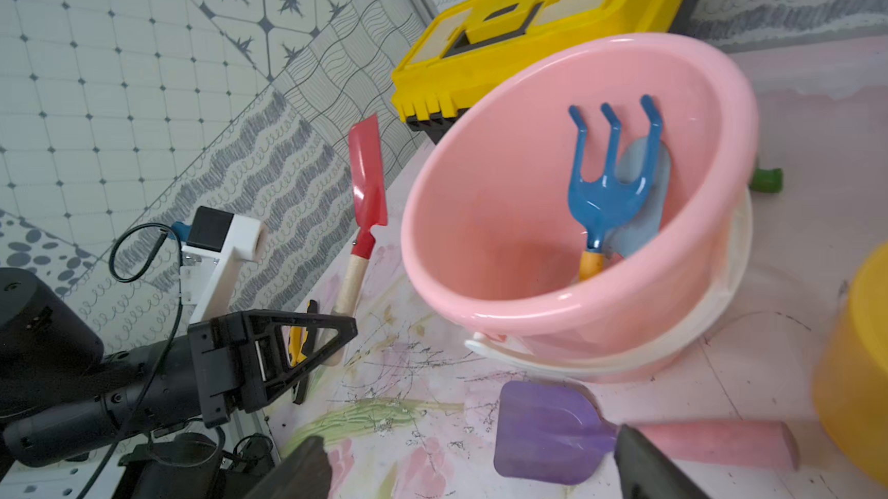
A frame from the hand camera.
Does the gripper lie to the left of the purple spade at pixel column 550, row 431? Return a boolean.
Answer: true
In the direction the gripper is pointing, would moving 30 cm leave the fingertips short of the purple spade at pixel column 550, row 431? Return a boolean.
Answer: false
On the screen, to get to the blue rake at pixel column 604, row 188, which vertical direction does the purple spade at pixel column 550, row 431 need to take?
Answer: up
gripper needs to line up with the blue rake at pixel column 604, row 188. which way should it move sideways, left or right?
Answer: right
Does a forward move of 35 cm take the gripper's fingertips past the blue rake at pixel column 604, row 188? Return a boolean.
Answer: true
